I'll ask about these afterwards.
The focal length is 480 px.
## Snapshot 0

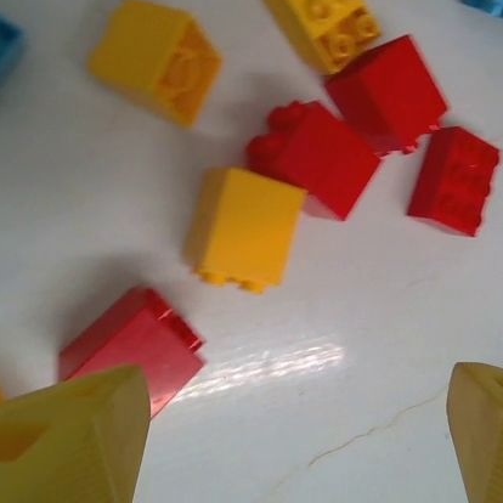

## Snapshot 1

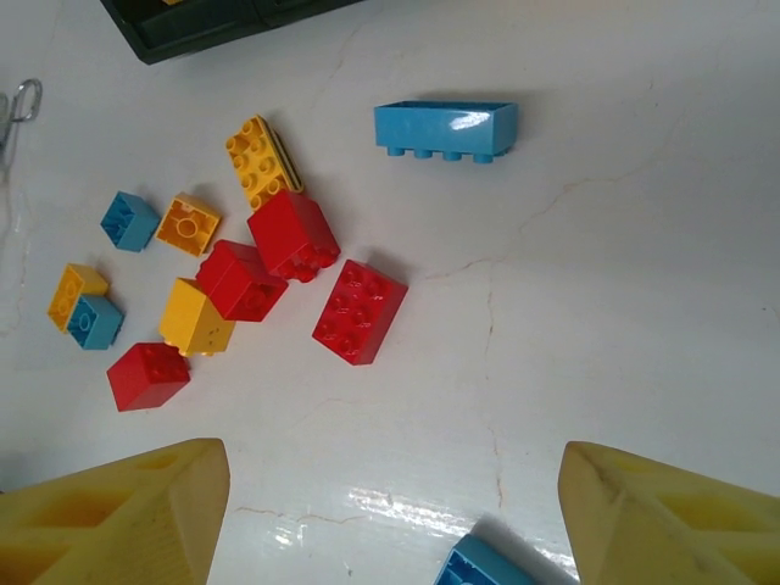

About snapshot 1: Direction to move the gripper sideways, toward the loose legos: left.
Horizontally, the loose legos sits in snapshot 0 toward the right.
